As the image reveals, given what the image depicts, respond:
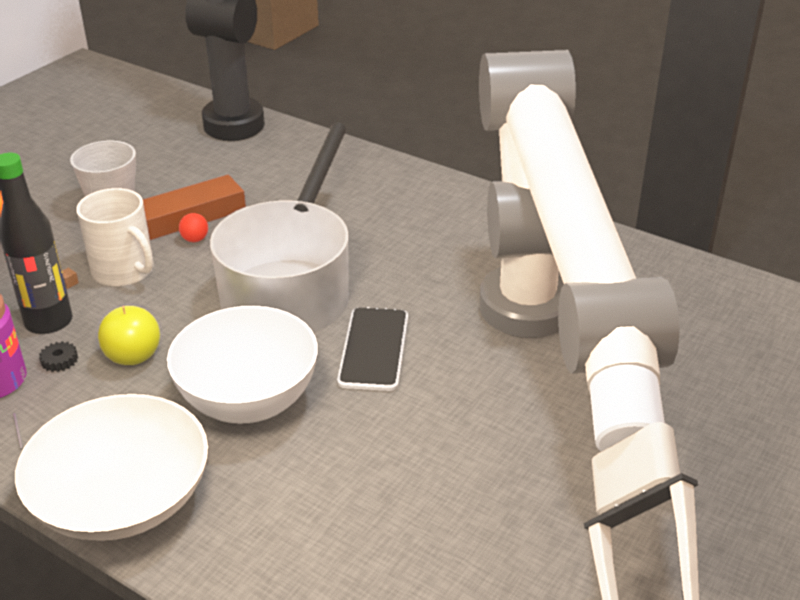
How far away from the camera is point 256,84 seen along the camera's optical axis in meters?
3.404

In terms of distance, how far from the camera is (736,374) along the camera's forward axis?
1.253 m

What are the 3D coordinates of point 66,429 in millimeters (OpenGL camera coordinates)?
(-354, -138, -1131)

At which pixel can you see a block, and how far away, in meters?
(190, 201), 1.498 meters

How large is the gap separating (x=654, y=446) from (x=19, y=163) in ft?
2.491

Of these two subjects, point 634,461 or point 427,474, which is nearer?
point 634,461

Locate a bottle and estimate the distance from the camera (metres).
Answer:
(31, 253), 1.247 metres

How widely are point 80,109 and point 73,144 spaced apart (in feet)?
0.397

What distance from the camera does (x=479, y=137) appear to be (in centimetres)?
312.2

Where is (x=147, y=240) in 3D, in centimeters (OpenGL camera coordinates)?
(-33.2, 7.8, -140.0)

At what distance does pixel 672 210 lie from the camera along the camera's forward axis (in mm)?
2453

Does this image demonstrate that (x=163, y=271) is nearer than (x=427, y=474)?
No

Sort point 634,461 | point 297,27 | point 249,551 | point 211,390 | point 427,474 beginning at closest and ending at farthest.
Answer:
1. point 634,461
2. point 249,551
3. point 427,474
4. point 211,390
5. point 297,27

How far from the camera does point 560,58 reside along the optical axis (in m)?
1.241

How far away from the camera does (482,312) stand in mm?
1333

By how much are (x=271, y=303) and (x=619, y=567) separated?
20.00 inches

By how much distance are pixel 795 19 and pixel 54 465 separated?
3.422m

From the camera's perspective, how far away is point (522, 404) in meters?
1.214

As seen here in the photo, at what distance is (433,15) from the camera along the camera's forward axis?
3839mm
